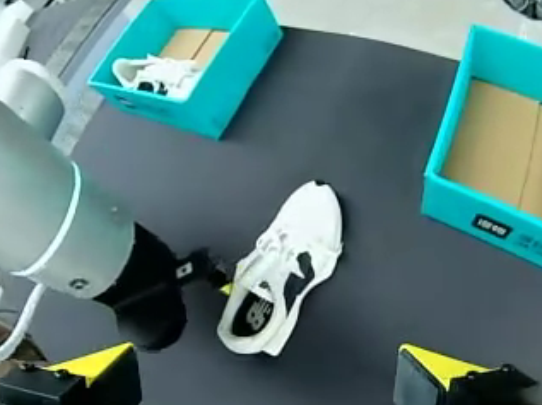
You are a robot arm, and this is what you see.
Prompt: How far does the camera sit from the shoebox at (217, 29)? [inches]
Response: I'd estimate 32.9 inches.

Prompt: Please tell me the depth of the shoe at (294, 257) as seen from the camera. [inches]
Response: The camera is 19.9 inches from the shoe at (294, 257).

